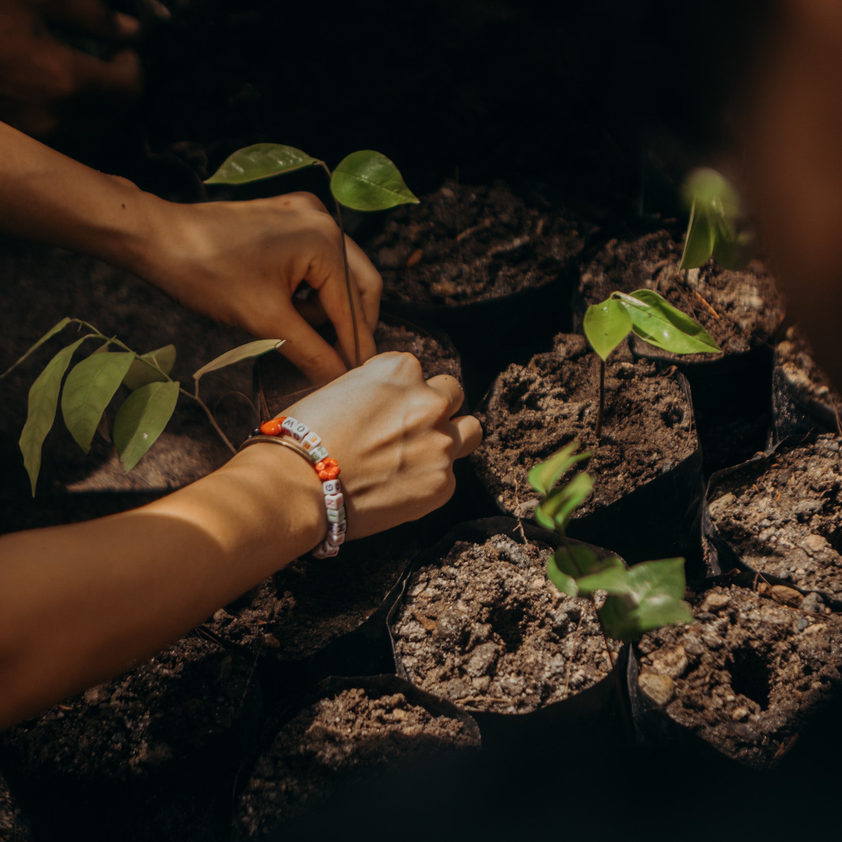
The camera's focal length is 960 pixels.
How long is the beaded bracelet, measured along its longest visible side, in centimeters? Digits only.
6.3
